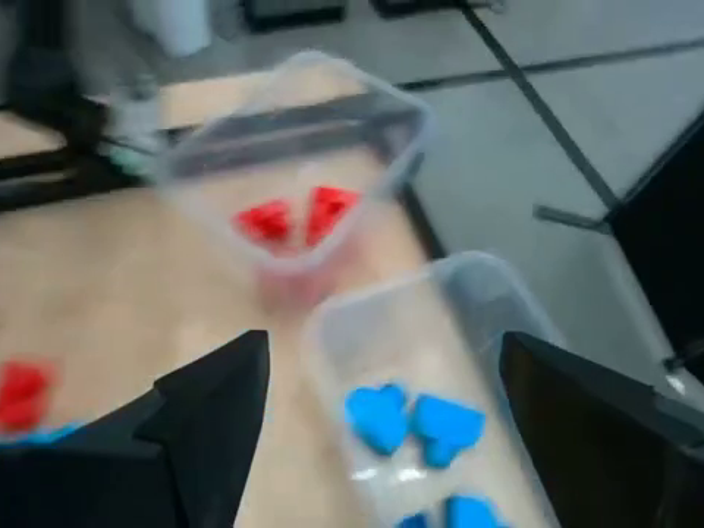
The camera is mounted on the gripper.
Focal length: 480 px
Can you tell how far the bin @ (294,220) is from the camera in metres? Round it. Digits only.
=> 0.6
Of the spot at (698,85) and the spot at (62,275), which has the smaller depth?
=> spot at (62,275)
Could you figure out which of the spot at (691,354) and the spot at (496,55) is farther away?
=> spot at (496,55)
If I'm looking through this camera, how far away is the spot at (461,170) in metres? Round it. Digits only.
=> 1.8
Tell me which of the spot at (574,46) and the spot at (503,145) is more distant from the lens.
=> spot at (574,46)
